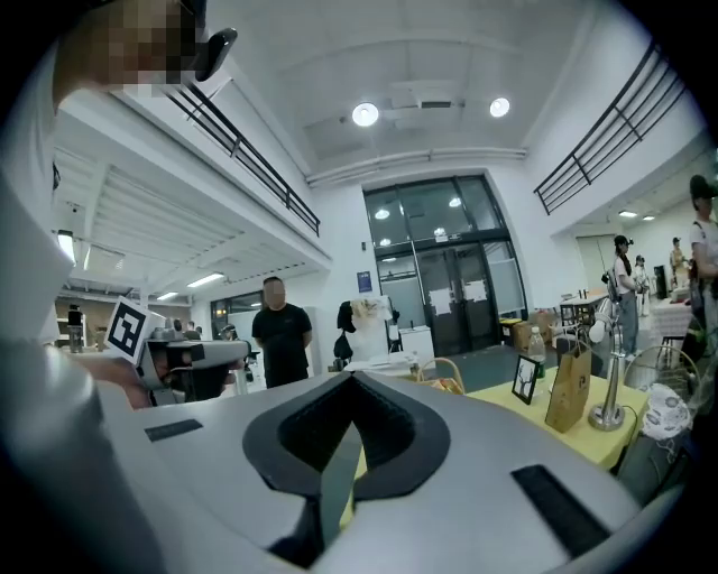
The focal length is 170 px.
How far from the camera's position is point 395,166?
366.7cm

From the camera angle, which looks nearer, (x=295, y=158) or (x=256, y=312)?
(x=295, y=158)

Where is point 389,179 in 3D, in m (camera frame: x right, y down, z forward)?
(0.836, -2.743, 3.816)

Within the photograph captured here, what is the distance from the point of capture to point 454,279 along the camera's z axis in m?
3.473

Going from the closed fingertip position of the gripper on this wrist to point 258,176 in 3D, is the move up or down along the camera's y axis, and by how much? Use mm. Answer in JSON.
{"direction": "up", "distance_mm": 1673}

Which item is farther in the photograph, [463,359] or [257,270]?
[257,270]

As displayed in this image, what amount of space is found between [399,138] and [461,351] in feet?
17.173

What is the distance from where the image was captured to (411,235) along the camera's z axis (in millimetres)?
3840

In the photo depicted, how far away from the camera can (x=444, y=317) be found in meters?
3.433

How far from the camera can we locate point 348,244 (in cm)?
374.5

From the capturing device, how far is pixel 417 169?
11.742 ft

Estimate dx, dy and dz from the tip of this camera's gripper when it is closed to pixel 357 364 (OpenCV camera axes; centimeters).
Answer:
(1.8, 122.4, 259.2)

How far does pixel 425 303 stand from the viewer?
3553 mm

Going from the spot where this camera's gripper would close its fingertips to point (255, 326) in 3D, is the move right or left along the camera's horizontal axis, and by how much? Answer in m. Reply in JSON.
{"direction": "left", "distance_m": 0.906}

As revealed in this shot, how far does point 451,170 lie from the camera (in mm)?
3477

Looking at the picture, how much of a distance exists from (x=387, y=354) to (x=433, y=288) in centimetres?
181.0

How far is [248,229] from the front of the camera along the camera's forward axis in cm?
175.4

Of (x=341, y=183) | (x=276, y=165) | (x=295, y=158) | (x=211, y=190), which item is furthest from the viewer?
(x=341, y=183)

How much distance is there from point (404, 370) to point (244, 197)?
2990 millimetres

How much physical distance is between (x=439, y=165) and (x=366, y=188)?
1.979 m

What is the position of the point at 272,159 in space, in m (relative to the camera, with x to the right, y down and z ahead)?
(-1.538, -2.350, 2.467)

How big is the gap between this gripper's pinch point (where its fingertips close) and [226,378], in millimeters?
206

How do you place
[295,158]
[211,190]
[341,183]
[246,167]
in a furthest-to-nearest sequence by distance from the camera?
[341,183]
[295,158]
[246,167]
[211,190]

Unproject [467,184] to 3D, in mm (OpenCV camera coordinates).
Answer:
(2971, -2805, 3670)

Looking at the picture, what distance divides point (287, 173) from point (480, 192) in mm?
4767

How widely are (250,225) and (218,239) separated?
0.928 m

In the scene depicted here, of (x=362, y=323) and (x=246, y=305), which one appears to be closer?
(x=362, y=323)
